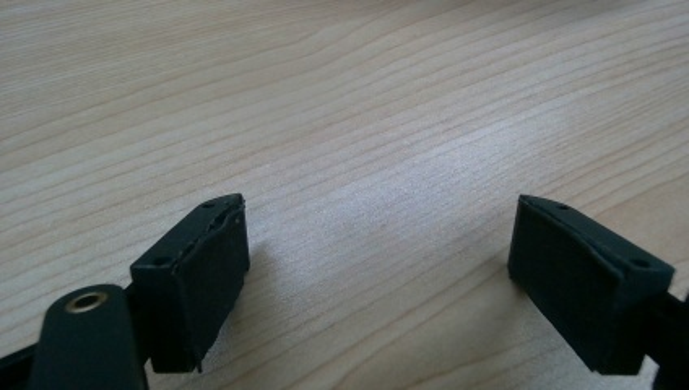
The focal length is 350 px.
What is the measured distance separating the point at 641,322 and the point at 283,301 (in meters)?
0.080

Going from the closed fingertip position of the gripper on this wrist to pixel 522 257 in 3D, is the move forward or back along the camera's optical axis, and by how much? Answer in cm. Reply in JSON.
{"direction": "back", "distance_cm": 2.8}

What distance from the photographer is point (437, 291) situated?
0.334 feet

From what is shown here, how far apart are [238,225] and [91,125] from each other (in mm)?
91

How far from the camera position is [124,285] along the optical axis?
10.3cm

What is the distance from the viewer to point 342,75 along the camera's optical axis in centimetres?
14.3

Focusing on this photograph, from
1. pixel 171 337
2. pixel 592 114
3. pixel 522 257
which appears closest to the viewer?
pixel 171 337

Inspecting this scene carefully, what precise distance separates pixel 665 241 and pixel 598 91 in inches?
2.48

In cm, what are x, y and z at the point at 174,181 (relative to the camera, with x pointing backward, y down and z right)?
(-12.0, -0.5, -5.8)

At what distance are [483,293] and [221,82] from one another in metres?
0.123

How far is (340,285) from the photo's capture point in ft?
0.338

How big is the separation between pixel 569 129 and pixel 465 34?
0.199 feet

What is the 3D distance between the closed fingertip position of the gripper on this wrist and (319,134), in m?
0.039

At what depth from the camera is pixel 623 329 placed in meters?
0.061

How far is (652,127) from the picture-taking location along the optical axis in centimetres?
13.0

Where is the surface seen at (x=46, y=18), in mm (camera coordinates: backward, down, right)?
(-161, -81, -137)

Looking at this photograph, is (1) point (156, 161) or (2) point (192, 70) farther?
(2) point (192, 70)

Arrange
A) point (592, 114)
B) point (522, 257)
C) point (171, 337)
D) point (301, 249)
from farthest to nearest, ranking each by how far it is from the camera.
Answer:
point (592, 114)
point (301, 249)
point (522, 257)
point (171, 337)

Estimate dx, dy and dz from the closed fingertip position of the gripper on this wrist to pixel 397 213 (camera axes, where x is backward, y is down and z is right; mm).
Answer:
(0, -2, 7)

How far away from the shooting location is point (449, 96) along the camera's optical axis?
138 millimetres

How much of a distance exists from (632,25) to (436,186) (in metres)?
0.129

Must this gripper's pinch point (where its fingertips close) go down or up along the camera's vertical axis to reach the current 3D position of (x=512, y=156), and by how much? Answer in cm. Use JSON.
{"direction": "up", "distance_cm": 2.1}

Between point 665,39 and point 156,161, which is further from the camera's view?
point 665,39

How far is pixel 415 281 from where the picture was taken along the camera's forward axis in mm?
103

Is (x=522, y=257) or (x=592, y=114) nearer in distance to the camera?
(x=522, y=257)

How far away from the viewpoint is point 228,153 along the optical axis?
125 mm

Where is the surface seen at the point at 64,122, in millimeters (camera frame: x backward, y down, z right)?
(-132, -27, -106)
